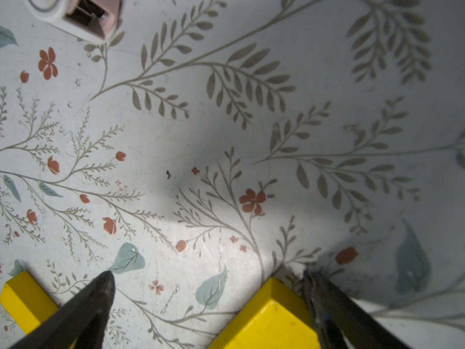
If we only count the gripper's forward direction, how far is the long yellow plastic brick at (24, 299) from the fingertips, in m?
Roughly 0.033 m ahead of the tips.
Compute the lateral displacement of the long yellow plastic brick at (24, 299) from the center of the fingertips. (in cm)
About 15.3 cm to the left, I think.
